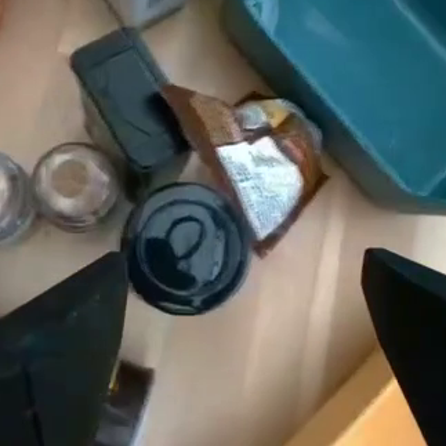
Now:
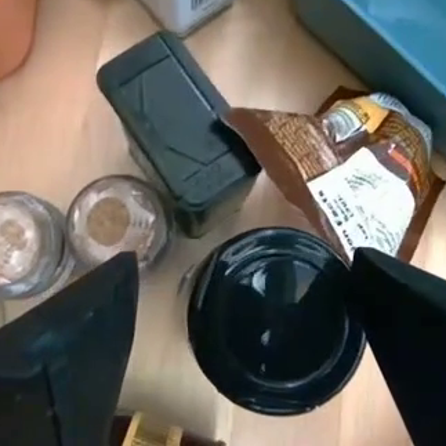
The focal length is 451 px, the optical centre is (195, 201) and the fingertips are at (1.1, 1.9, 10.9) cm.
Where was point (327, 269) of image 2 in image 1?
[222, 214]
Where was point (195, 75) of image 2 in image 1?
[150, 64]
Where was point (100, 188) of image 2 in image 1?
[64, 151]
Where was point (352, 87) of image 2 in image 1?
[263, 93]
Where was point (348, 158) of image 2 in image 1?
[254, 142]
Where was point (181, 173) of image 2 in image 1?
[135, 142]
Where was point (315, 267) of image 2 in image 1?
[214, 212]
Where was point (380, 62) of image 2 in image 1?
[285, 74]
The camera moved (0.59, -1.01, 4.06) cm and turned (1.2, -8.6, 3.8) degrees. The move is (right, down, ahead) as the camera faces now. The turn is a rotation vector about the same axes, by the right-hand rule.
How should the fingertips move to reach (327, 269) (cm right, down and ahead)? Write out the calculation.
Same point in image 1: (222, 214)
Lens distortion: small
With the camera's turn undone = (222, 214) rotated by (-1.2, 8.6, -3.8) degrees = (292, 220)
Parallax in y = 220 − 269 = -49 px
Pixels from centre = 220 − 201 = 19 px
Depth = (focal length × move down − pixels from centre × move ahead) / parallax = (451 × (-1.01) − 19 × 4.06) / (-49) = (-455.51 − 77.14) / (-49) = -532.65 / (-49) = 10.9 cm
Right of the camera = (x − centre x) × depth / focal length = (327 − 195) × 10.9 / 451 = 3.2 cm
Down from the camera = (y − centre y) × depth / focal length = (269 − 201) × 10.9 / 451 = 1.6 cm
Offset = (right, down, depth) − fingertips = (3.2, 1.6, 10.9) − (1.1, 1.9, 10.9) = (2.1, -0.3, 0.0) cm
Is that point where the fingertips would close? maybe
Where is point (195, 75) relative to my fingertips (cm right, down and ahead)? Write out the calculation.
Same point in image 1: (150, 64)
Lens distortion: small
With the camera's turn undone = (150, 64) rotated by (-1.2, 8.6, -3.8) degrees = (209, 76)
Parallax in x = 209 − 195 = 14 px
Pixels from centre = 209 − 195 = 14 px
Depth = (focal length × move right − pixels from centre × move ahead) / parallax = (451 × 0.59 − 14 × 4.06) / 14 = (266.09 − 56.84) / 14 = 209.25 / 14 = 14.9 cm
Right of the camera = (x − centre x) × depth / focal length = (195 − 195) × 14.9 / 451 = 0.0 cm
Down from the camera = (y − centre y) × depth / focal length = (75 − 201) × 14.9 / 451 = -4.2 cm
Offset = (right, down, depth) − fingertips = (0.0, -4.2, 14.9) − (1.1, 1.9, 10.9) = (-1.1, -6.1, 4.0) cm
Is that point where the fingertips would close? no
